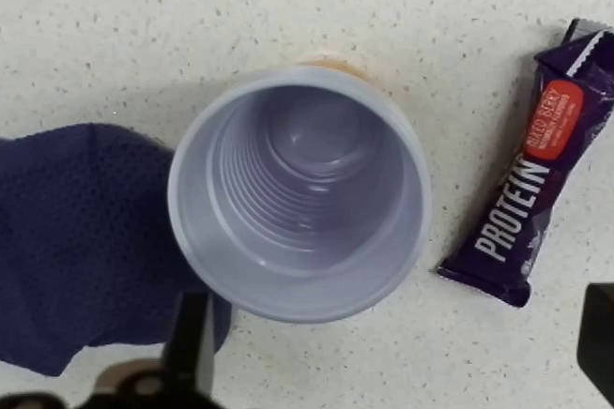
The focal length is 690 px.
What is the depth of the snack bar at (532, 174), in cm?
32.8
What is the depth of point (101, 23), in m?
0.362
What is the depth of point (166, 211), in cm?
36.1
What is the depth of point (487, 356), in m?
0.404
